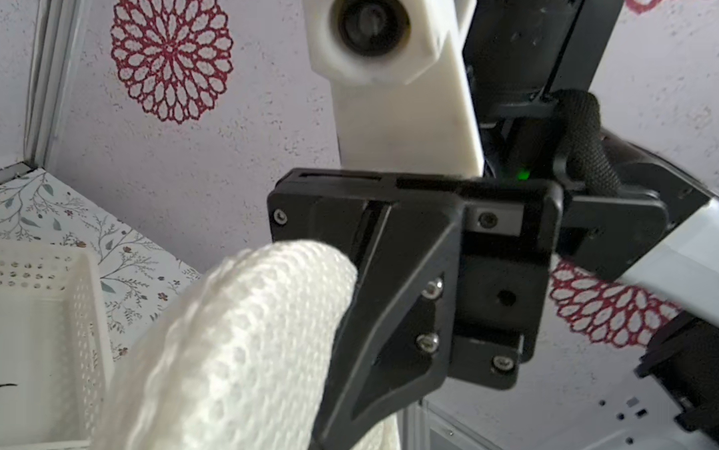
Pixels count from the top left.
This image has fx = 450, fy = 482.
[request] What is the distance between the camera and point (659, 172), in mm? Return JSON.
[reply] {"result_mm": 274}
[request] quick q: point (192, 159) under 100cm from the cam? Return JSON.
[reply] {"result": true}
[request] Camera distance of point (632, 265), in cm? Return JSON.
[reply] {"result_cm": 28.0}
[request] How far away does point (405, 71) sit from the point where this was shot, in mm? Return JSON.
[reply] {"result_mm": 135}
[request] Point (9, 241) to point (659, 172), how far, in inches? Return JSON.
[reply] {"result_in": 22.9}
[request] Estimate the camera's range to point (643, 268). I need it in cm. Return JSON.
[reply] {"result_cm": 28.6}
